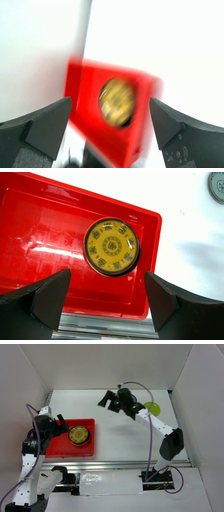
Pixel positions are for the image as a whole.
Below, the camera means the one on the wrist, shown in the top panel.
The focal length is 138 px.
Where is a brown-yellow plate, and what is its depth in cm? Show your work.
Position in the image: (117, 101)
Edges: (116, 77), (116, 126)
Size in the image = 126 - 77 = 49 px
Actual size ≈ 15.9 cm
Distance from the camera = focal length · actual size / size in the image = 138 · 15.9 / 49 = 44.8 cm
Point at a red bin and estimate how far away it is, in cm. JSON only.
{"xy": [84, 115], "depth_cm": 64.9}
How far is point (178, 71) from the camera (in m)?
0.350
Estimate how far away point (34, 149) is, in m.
0.083
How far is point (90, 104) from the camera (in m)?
0.613
